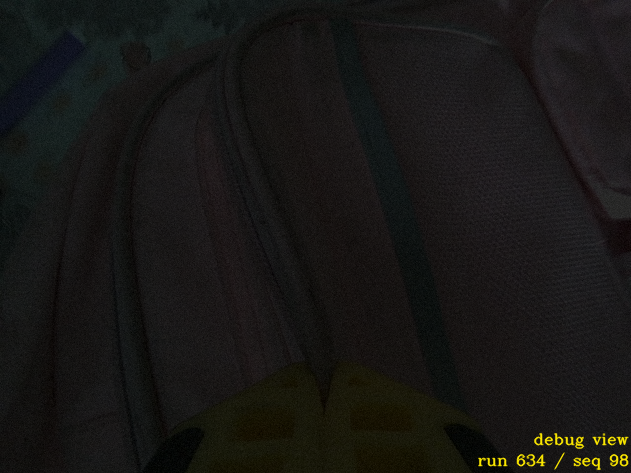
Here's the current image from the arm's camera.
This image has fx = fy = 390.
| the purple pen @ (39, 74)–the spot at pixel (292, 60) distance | 268 millimeters |
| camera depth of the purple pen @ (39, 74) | 281 millimeters |
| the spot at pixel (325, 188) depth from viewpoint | 109 millimeters |
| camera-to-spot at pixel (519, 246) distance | 105 millimeters |
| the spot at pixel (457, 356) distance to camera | 103 millimeters |
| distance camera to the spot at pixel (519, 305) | 103 millimeters |
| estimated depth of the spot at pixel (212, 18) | 298 millimeters |
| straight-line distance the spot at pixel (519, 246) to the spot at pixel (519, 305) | 16 millimeters |
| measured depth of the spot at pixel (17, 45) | 303 millimeters |
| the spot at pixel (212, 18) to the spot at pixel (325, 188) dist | 260 millimeters |
